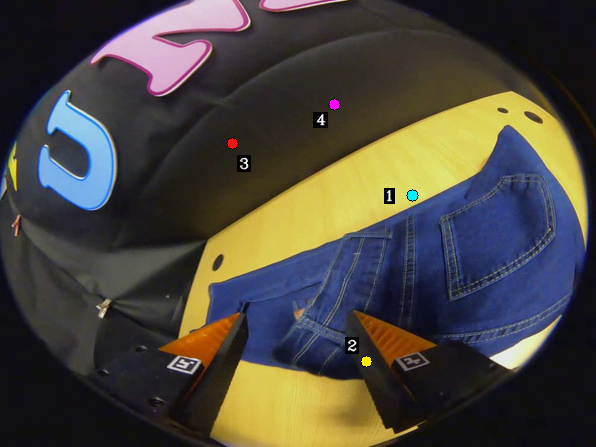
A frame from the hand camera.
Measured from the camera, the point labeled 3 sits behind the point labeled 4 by 4.4 cm.
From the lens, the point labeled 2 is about 7.8 cm away.
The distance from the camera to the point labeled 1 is 26.3 cm.
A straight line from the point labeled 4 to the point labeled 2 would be 34.8 cm long.
